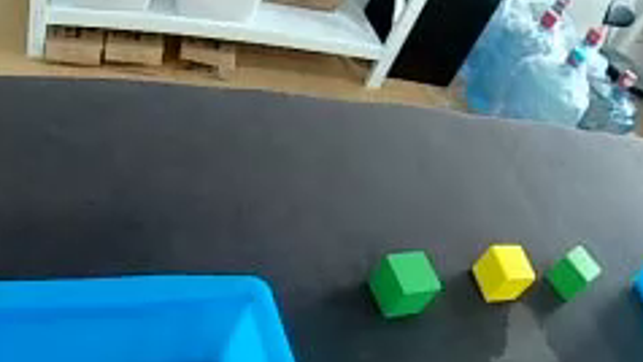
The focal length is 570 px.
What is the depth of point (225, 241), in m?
0.350
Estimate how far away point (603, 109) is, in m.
1.820
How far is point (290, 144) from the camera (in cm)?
43.4
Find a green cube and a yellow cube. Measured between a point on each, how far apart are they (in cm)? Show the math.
Green cube: at (403, 282), depth ≈ 34.8 cm
Yellow cube: at (506, 274), depth ≈ 39.0 cm
Offset across the image ≈ 7.8 cm
Depth offset = 39.0 - 34.8 = 4.2 cm
Straight-line distance = sqrt(offset across the image^2 + depth offset^2) = sqrt(7.8^2 + 4.2^2) = 8.9 cm
